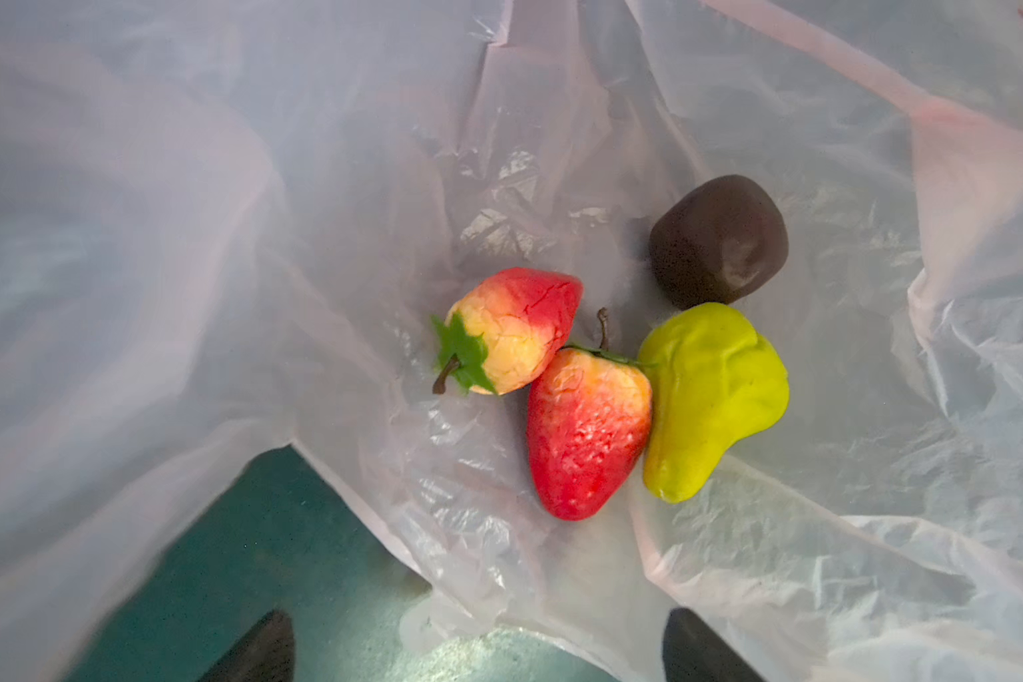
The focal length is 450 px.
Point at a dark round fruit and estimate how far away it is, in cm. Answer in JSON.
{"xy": [716, 238], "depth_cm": 22.1}
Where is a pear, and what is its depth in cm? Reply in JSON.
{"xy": [710, 398], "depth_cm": 20.3}
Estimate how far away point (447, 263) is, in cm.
22.1
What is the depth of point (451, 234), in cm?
22.2
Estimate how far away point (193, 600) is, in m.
0.19
